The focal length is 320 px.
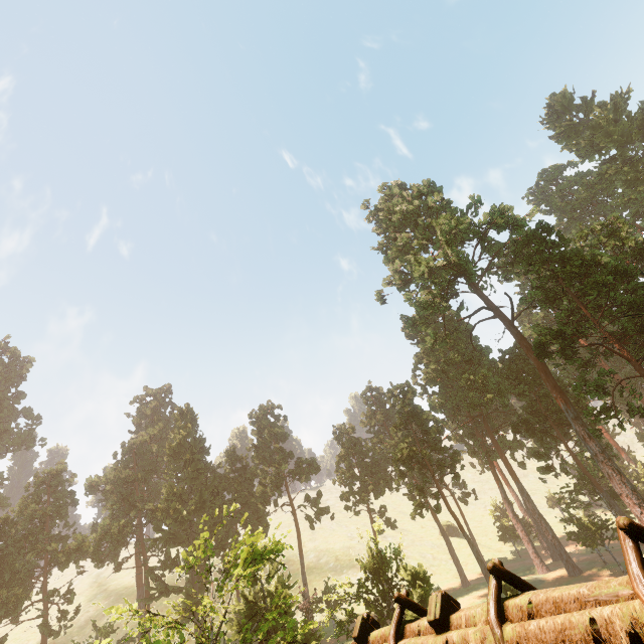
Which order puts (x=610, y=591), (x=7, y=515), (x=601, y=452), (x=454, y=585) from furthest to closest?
(x=454, y=585)
(x=7, y=515)
(x=601, y=452)
(x=610, y=591)

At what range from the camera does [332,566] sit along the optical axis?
193ft

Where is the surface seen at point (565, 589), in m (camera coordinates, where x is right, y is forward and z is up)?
(2.62, 3.47, -2.88)

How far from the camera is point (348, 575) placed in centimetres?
5462

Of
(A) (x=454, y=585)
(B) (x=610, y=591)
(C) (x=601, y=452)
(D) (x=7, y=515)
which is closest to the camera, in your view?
(B) (x=610, y=591)

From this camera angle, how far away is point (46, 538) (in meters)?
40.8

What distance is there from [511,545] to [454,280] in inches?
2002

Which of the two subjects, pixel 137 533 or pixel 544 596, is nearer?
pixel 544 596

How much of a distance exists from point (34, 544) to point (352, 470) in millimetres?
40284

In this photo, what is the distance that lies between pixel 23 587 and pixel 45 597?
514 cm

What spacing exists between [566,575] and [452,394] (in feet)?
70.8

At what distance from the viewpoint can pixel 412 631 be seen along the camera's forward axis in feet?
15.9

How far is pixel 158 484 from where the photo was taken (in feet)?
180

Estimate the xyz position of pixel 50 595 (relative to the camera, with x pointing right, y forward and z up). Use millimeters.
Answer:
(-30503, 36219, -30729)

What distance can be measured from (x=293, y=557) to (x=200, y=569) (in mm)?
30297

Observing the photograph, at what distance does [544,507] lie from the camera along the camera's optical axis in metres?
74.5

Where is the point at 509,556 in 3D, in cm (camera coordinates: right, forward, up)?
(2940, 5044, -3680)

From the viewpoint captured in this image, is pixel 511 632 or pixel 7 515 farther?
pixel 7 515

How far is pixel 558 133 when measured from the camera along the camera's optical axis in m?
63.8

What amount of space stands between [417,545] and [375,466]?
1108 inches

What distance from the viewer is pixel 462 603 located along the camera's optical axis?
3331 cm

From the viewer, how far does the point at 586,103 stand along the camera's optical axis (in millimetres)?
61344
